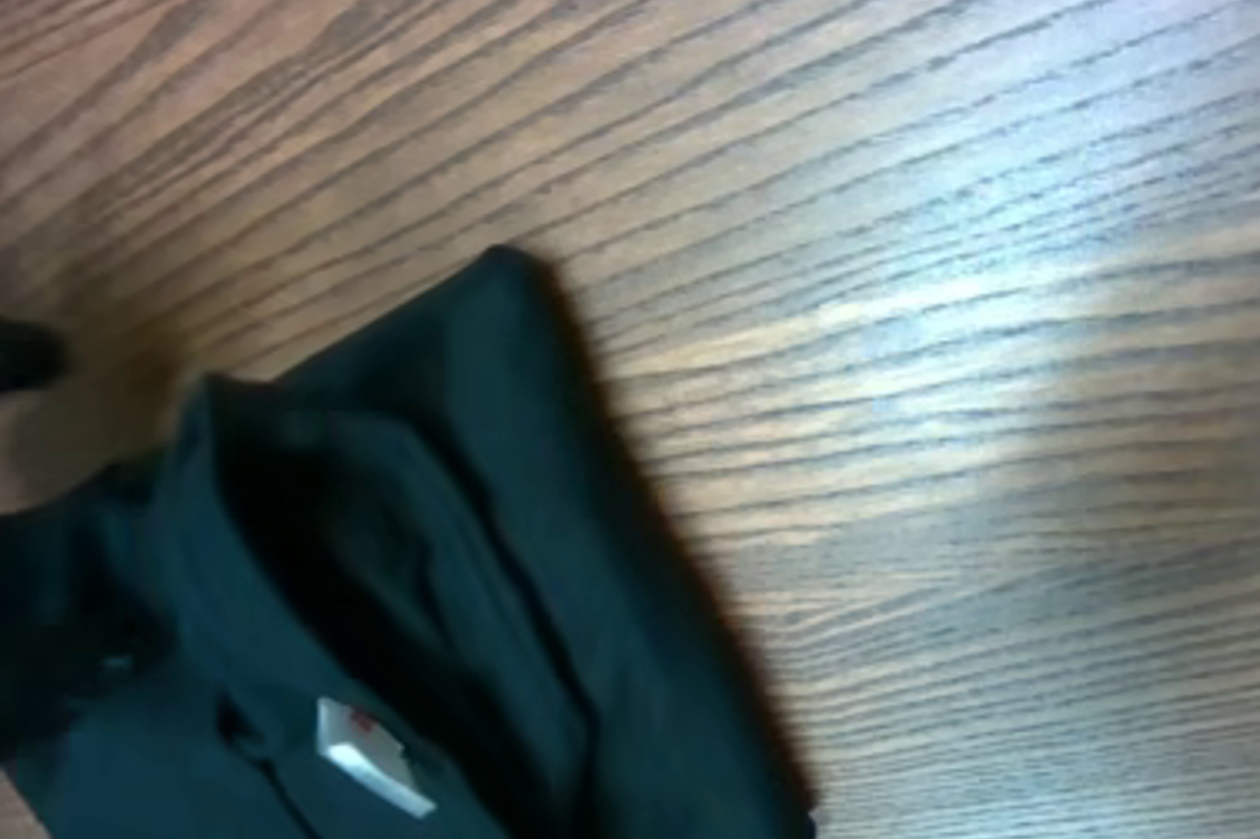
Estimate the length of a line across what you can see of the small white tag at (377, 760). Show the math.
Real size: about 3.5 cm
Edge pixels: (319, 713), (431, 803)
Size in the image = sqrt((431 - 319)^2 + (803 - 713)^2) = 144 px
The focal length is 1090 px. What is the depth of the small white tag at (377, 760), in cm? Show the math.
Distance from the camera = focal length * real size / size in the image = 1090 * 3.5 / 144 = 26.5 cm
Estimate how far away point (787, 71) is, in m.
0.244
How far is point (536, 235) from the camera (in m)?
0.272
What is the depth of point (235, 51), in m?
0.282
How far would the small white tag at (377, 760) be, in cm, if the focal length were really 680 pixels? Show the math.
Distance from the camera = focal length * real size / size in the image = 680 * 3.5 / 144 = 16.5 cm
